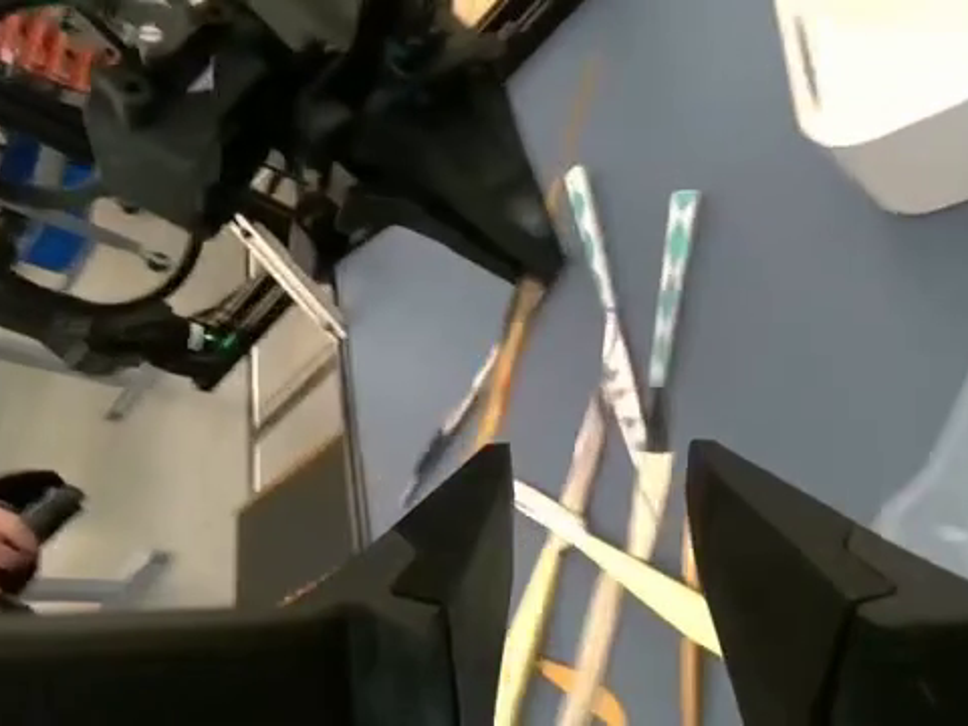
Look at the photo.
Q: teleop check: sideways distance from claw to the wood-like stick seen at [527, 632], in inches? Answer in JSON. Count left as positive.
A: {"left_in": 0.7}
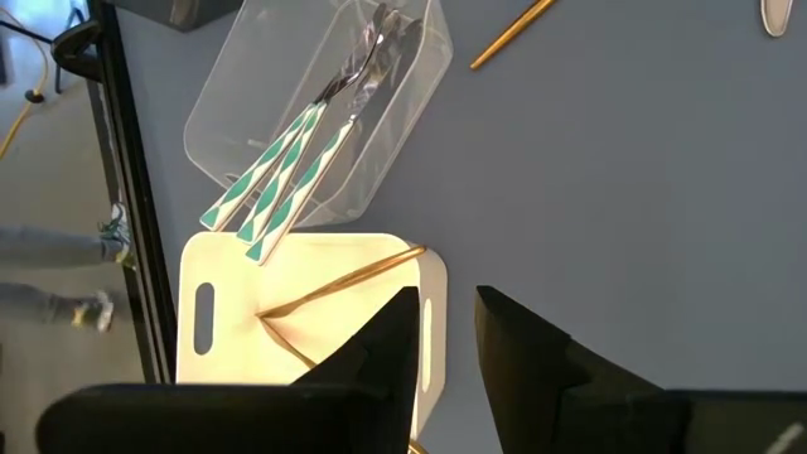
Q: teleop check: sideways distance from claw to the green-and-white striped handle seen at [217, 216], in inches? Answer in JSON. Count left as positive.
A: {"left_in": 5.5}
